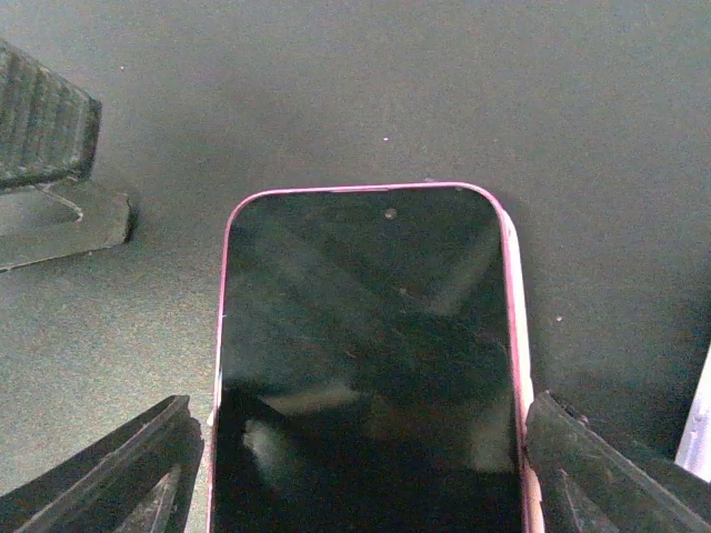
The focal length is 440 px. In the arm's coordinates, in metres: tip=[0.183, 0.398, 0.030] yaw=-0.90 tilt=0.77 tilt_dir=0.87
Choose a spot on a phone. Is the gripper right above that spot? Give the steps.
Phone: pixel (361, 333)
Where the gripper would land: (367, 418)
Gap right in the picture ≈ -0.001 m
Gap up in the picture ≈ 0.020 m
Picture right, in the arm's axes = (cos(yaw), sin(yaw)) = (cos(-0.90), sin(-0.90)) = (0.622, -0.783)
Picture up, in the arm's axes = (-sin(yaw), cos(yaw)) = (0.783, 0.622)
Move = gap right · picture right + gap up · picture up = -0.001 · (0.622, -0.783) + 0.020 · (0.783, 0.622) = (0.015, 0.013) m
New position = tip + move = (0.183, 0.398) + (0.015, 0.013) = (0.198, 0.411) m
Length of the move = √(0.015² + 0.013²) = 0.01985 m
Lined up (within 0.02 m)? 0.01985 < 0.02, so yes
